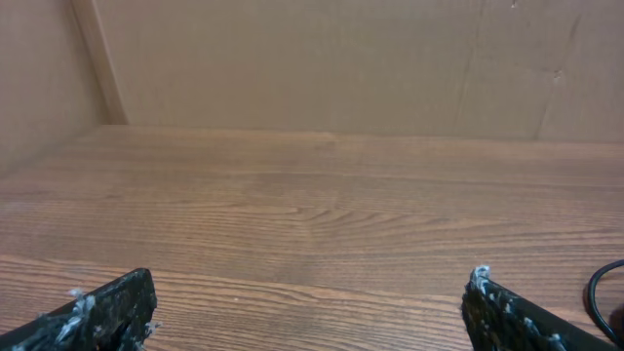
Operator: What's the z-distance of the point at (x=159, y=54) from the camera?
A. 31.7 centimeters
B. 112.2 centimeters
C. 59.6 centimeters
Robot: C.
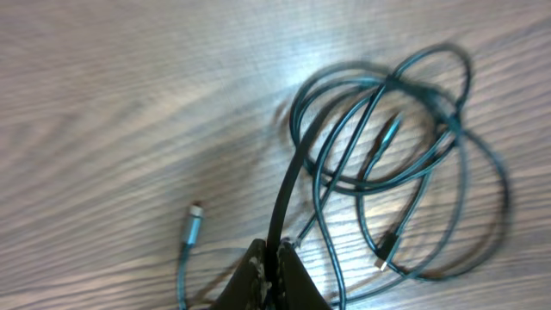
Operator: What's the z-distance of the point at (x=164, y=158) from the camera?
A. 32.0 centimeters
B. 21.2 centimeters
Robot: B.
